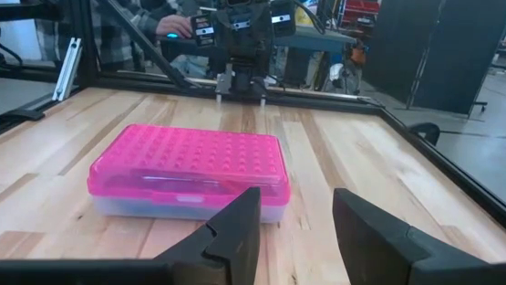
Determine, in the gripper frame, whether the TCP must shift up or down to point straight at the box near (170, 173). Down.
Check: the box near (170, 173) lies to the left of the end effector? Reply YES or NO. YES.
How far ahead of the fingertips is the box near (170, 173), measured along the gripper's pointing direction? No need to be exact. 18 centimeters.
